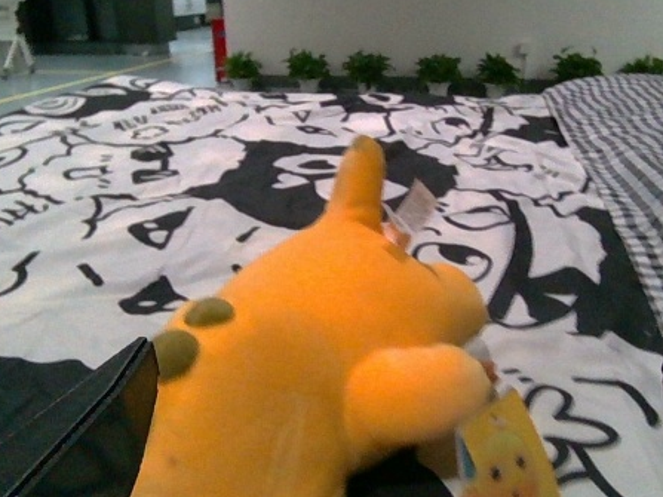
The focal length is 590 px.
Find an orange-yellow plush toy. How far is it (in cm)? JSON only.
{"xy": [322, 364], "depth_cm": 25.9}
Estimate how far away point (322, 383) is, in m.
0.256
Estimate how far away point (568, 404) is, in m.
0.366
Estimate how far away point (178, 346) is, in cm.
22.7
